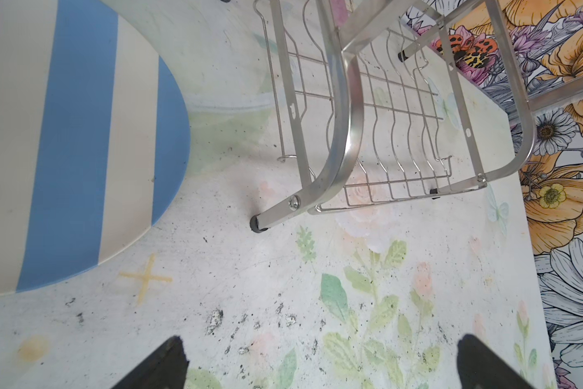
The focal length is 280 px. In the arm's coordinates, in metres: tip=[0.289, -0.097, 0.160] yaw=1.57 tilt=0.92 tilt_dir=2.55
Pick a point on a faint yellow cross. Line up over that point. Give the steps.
Faint yellow cross: pixel (145, 277)
Going straight down, the gripper lands at: (206, 309)
Error right in the picture ≈ -0.044 m
Error up in the picture ≈ 0.023 m
Picture right, in the arm's axes = (cos(yaw), sin(yaw)) = (cos(1.57), sin(1.57)) = (0.001, 1.000)
Picture up, in the arm's axes = (-sin(yaw), cos(yaw)) = (-1.000, 0.001)
Move = error right × picture right + error up × picture up = -0.044 × (0.001, 1.000) + 0.023 × (-1.000, 0.001) = (-0.023, -0.044) m
Goal = tip + move = (0.289, -0.097) + (-0.023, -0.044) = (0.266, -0.141) m
Distance to move = √((-0.023)² + (-0.044)²) = 0.050 m
Already lined up (within 0.02 m)? 0.050 ≥ 0.02, so no
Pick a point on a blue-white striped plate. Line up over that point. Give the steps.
Blue-white striped plate: pixel (65, 131)
Going straight down, the gripper lands at: (206, 309)
Error right in the picture ≈ -0.102 m
Error up in the picture ≈ 0.114 m
Picture right, in the arm's axes = (cos(yaw), sin(yaw)) = (cos(1.57), sin(1.57)) = (0.001, 1.000)
Picture up, in the arm's axes = (-sin(yaw), cos(yaw)) = (-1.000, 0.001)
Move = error right × picture right + error up × picture up = -0.102 × (0.001, 1.000) + 0.114 × (-1.000, 0.001) = (-0.114, -0.102) m
Goal = tip + move = (0.289, -0.097) + (-0.114, -0.102) = (0.175, -0.199) m
Distance to move = √((-0.114)² + (-0.102)²) = 0.153 m
Already lined up (within 0.02 m)? 0.153 ≥ 0.02, so no
